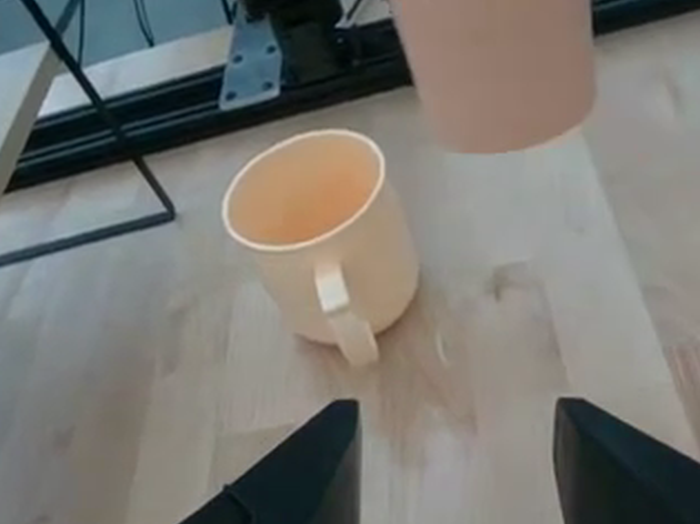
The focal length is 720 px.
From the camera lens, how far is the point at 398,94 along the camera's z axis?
1.836 ft

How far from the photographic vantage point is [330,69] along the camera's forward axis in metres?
0.566

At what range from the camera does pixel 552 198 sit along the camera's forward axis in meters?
0.432

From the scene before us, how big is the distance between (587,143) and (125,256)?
12.93 inches

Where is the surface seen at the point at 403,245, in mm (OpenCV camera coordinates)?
(29, -8, 379)

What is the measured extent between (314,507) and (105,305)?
1.499ft

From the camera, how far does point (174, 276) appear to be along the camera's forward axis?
495 mm

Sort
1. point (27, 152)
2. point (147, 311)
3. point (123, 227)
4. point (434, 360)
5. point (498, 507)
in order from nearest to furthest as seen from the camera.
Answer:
point (498, 507) → point (434, 360) → point (147, 311) → point (123, 227) → point (27, 152)

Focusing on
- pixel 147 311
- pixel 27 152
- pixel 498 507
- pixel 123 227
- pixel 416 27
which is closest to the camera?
pixel 416 27

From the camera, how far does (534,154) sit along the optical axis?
465 mm

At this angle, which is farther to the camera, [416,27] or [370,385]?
[370,385]

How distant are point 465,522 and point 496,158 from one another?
0.249 meters

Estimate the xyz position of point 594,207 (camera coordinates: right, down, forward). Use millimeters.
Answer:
(144, -32, 417)

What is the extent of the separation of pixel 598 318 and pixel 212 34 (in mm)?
495

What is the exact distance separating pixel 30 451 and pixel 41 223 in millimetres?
225

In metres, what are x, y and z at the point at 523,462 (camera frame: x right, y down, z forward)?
(0.080, 0.093, 0.322)

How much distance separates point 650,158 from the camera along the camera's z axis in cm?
43.0

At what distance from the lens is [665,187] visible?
40.9 cm

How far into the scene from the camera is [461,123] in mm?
247

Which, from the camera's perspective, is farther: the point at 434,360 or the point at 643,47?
the point at 643,47

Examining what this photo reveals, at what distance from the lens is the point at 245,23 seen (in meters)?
0.660

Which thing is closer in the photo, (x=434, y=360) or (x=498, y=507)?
(x=498, y=507)

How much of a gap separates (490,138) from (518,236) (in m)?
0.182
